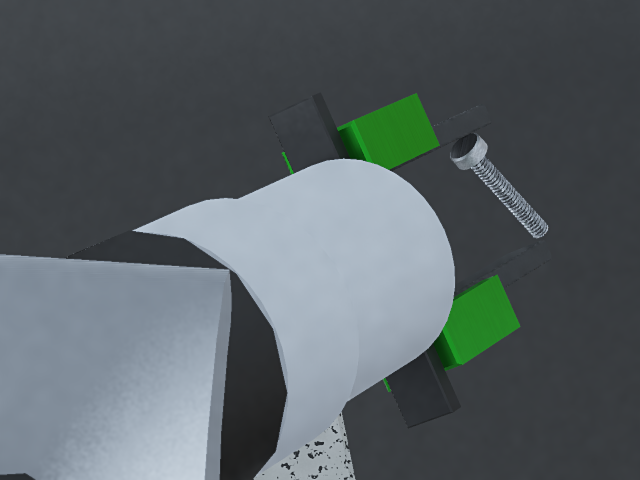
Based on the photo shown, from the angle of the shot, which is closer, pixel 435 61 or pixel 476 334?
pixel 476 334

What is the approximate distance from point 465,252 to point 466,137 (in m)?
1.055

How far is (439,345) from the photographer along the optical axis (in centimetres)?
68.2

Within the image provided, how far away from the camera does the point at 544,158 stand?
1.849 m

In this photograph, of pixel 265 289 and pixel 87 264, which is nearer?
pixel 87 264

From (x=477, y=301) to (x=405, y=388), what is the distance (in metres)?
0.035

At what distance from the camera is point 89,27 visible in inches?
74.85

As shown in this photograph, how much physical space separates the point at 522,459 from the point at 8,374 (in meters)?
1.243

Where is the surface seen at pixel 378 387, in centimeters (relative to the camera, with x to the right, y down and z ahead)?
(4.2, 10.6, 174.3)

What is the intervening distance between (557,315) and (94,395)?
130.1 cm

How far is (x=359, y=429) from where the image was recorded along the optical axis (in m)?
1.726

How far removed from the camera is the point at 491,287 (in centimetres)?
70.7

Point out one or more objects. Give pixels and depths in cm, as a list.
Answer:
- bolt (475, 159): 74.6 cm

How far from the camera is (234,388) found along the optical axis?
0.560 metres

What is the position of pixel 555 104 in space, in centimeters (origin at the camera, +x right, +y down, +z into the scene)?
(18.2, -10.5, 187.5)

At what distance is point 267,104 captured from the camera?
186.8cm

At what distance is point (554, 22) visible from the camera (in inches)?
75.43

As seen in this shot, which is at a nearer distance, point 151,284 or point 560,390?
point 151,284
